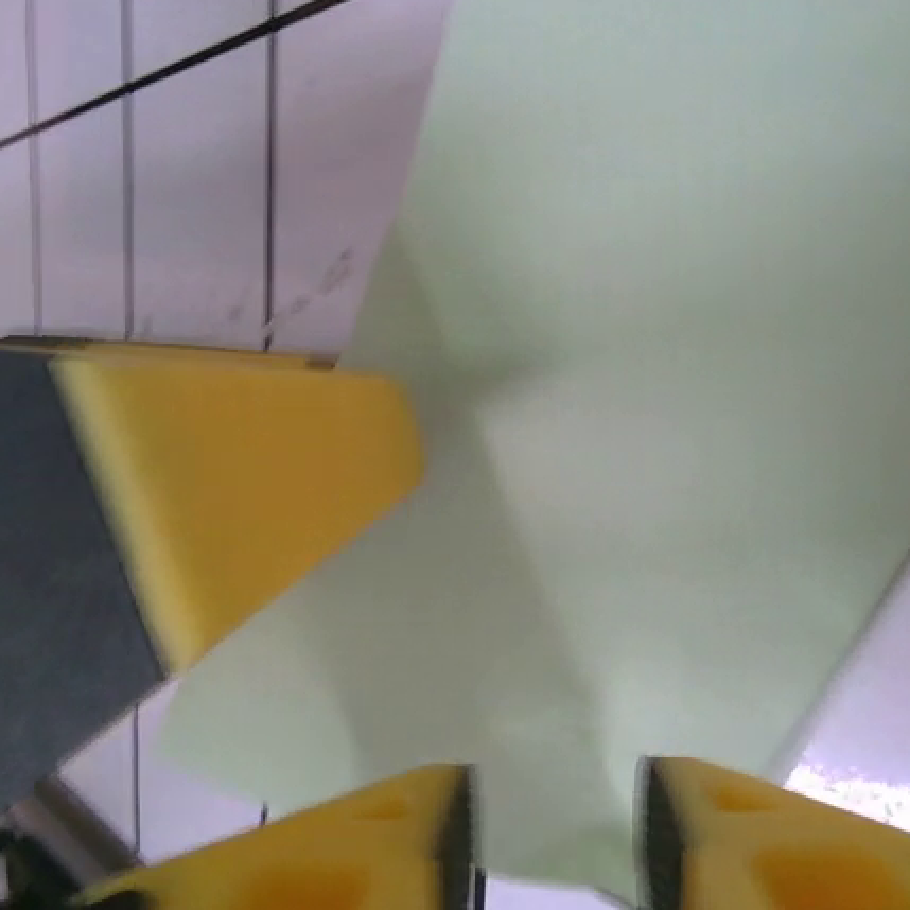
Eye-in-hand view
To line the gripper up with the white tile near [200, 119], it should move 0.11 meters left and 0.06 meters up.
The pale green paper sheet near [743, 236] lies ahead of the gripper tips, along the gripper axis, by 0.08 meters.
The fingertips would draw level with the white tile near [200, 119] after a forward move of 0.22 meters.
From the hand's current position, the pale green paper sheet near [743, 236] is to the right.
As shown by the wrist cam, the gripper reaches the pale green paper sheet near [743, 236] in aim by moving up.
